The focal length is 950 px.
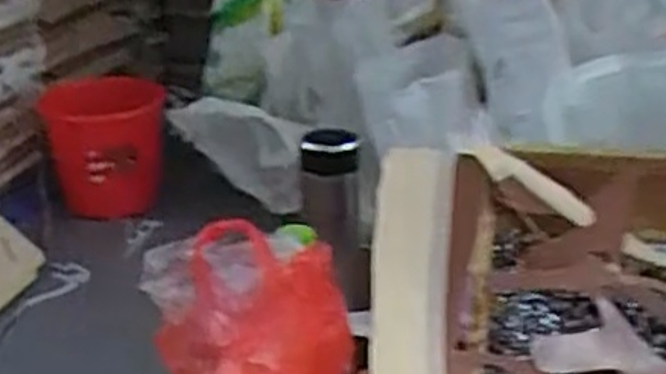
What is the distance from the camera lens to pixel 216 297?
0.876 meters

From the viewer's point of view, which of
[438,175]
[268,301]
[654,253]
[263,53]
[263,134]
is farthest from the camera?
[263,53]

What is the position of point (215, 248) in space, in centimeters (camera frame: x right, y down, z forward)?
(-11.0, 5.8, 88.6)

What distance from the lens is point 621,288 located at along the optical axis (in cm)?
64.0

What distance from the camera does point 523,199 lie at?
0.775 metres

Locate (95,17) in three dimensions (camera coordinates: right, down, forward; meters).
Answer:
(-0.661, -0.470, 2.641)

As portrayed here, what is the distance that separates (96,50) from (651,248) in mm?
2356

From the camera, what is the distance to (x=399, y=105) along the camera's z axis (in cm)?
261.4

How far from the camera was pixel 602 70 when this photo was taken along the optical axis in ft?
4.517

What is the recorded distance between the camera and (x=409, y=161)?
0.644m

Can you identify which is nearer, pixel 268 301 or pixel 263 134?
pixel 268 301

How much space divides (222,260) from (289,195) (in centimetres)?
142.5

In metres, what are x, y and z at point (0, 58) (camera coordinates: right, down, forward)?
(-0.836, -0.323, 2.380)

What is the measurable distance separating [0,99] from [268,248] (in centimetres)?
173.1

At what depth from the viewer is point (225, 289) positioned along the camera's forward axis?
88.6 cm

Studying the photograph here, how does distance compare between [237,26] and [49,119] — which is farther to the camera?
[237,26]

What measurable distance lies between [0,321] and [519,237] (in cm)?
159.4

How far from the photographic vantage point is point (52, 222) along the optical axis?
2.487 m

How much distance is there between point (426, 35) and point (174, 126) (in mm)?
900

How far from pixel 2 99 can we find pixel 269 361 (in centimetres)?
175.2

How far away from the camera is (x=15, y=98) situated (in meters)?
2.371

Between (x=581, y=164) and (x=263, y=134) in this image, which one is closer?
(x=581, y=164)

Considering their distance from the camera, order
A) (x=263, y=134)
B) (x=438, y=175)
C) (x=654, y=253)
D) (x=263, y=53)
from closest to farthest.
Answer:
(x=438, y=175), (x=654, y=253), (x=263, y=134), (x=263, y=53)
